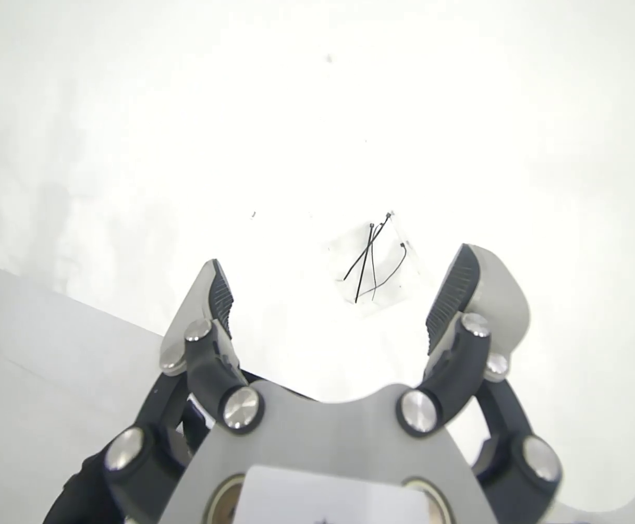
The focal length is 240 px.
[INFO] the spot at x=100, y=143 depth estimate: 0.34m
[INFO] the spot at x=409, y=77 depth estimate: 0.24m
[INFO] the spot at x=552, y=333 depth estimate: 0.25m
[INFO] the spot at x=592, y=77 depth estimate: 0.20m
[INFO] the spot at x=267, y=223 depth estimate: 0.30m
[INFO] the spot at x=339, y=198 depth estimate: 0.28m
